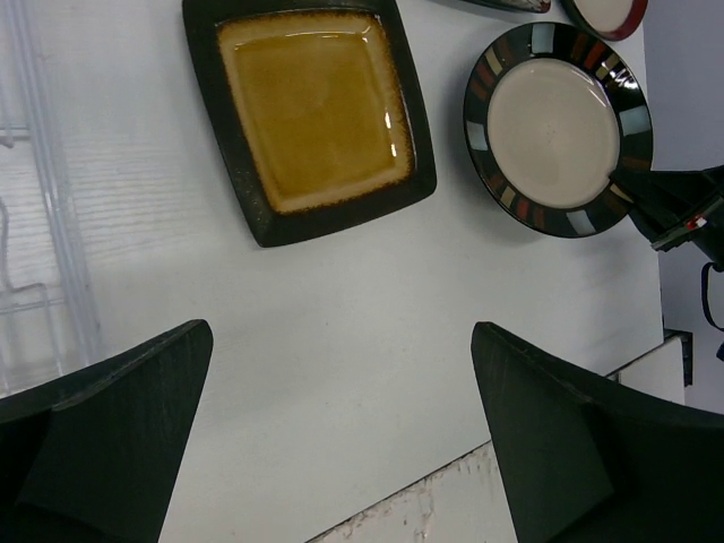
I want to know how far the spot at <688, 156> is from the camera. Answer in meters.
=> 0.671 m
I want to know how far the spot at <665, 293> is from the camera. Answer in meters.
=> 0.748 m
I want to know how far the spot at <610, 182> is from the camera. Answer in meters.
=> 0.459 m
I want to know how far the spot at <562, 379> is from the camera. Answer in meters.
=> 0.092 m
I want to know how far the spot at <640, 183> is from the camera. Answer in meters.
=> 0.445 m
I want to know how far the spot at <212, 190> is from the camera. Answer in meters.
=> 0.348 m
